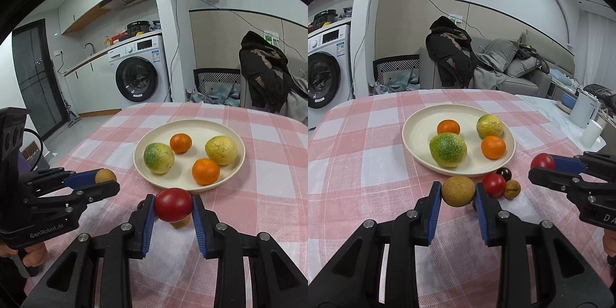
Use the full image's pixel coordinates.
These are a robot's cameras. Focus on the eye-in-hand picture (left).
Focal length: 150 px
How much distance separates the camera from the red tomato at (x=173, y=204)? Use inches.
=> 4.0
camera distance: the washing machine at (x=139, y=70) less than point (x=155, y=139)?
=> no
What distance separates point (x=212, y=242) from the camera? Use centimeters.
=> 6.0
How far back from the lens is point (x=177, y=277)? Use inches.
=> 4.4
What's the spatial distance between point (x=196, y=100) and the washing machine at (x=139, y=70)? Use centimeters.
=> 71.6
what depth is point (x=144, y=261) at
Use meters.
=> 0.135
